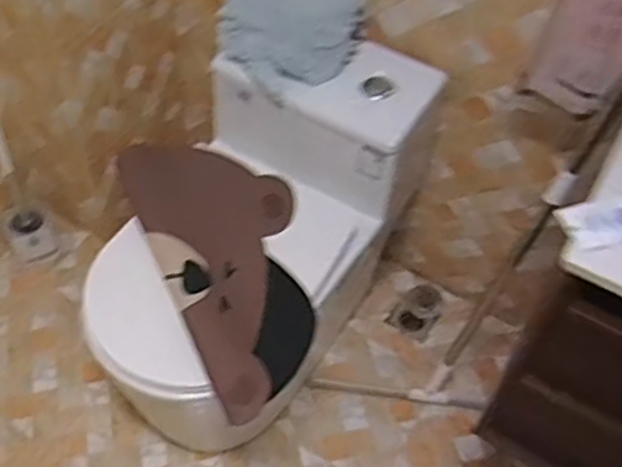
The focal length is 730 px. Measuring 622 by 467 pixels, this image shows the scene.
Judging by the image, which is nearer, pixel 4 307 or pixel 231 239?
pixel 231 239

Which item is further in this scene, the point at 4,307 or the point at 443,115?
the point at 4,307

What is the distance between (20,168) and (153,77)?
0.381m

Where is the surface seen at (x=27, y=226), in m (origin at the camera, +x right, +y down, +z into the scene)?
(-0.658, -0.016, 1.649)

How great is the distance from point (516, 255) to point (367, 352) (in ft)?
1.241

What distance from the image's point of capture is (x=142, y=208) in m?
1.290

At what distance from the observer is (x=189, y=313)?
1.158 m

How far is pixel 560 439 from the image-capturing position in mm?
1057

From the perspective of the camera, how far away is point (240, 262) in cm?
123.4

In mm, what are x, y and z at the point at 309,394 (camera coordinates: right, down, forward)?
(-5, 342, 1552)

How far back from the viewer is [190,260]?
120.3 cm

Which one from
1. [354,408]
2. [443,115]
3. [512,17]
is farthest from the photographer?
[354,408]

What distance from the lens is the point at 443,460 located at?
1.493 metres

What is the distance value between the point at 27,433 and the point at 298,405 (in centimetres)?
55.3

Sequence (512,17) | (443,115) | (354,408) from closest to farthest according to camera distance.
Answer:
(512,17) → (443,115) → (354,408)

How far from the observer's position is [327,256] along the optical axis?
4.181 feet

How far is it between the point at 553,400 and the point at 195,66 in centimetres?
104.8

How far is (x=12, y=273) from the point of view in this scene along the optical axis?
65.53 inches

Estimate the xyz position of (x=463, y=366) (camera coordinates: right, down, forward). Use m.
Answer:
(0.333, 0.291, 1.625)

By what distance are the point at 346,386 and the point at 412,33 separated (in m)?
0.732

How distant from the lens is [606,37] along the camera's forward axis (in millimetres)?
1029

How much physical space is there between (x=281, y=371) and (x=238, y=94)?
0.511m

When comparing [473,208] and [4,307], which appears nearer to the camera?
[473,208]
